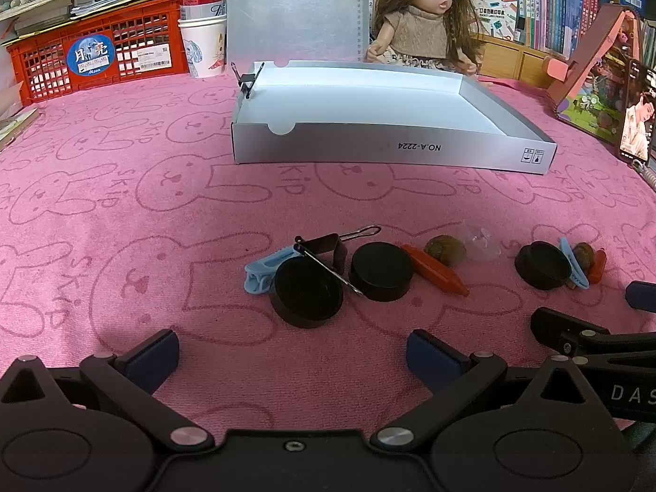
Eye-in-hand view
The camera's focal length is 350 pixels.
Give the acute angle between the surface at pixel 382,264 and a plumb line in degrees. ~88 degrees
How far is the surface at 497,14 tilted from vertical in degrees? ~3 degrees
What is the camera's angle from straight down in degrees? ~47 degrees
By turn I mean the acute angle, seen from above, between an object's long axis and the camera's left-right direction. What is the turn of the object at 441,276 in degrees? ~43 degrees
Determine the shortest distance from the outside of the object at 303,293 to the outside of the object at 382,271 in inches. ~0.5in
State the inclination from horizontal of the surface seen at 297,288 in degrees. ~28 degrees
